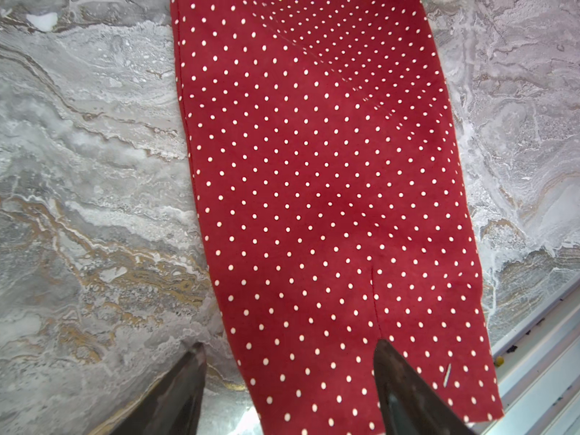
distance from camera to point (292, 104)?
21.6 cm
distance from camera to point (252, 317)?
17.3 cm
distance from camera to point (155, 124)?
19.7 cm
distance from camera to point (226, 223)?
18.5 cm
